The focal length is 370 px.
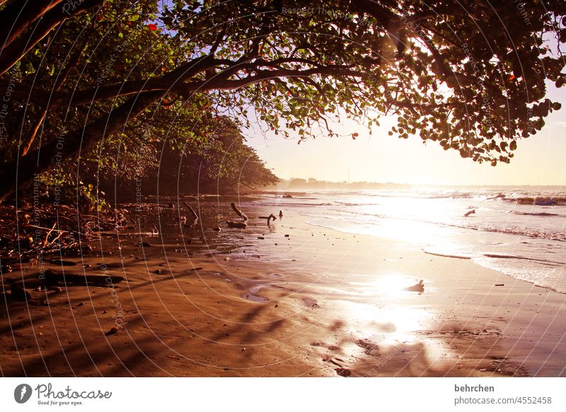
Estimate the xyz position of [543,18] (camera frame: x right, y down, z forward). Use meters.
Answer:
(3.49, -2.50, 4.98)

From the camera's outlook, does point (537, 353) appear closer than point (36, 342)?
No

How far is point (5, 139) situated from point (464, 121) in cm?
1293

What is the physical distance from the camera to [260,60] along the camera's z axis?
26.3 feet

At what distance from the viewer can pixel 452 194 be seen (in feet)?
234

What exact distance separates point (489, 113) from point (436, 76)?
1113mm

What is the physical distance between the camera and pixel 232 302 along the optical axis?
6.49 metres

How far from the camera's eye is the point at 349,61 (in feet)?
27.6

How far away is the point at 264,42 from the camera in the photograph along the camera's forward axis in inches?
365

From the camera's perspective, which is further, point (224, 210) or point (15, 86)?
point (224, 210)

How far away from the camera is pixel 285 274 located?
9.27m

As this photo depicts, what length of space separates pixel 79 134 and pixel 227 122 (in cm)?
696

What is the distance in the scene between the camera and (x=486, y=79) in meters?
5.82

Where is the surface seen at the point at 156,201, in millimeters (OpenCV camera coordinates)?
(-12684, -459, 37219)

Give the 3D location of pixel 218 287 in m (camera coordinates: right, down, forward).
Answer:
(-1.28, 1.63, 7.45)

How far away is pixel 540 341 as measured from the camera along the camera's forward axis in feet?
17.6

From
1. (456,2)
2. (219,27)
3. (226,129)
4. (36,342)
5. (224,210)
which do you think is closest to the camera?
(36,342)

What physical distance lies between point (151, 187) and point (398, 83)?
49041 millimetres

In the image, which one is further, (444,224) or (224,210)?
(224,210)

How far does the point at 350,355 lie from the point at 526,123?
4.00 m

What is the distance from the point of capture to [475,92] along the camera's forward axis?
240 inches

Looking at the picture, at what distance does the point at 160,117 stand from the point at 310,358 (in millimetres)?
10749

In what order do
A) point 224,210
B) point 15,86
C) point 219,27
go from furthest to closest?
point 224,210 → point 219,27 → point 15,86
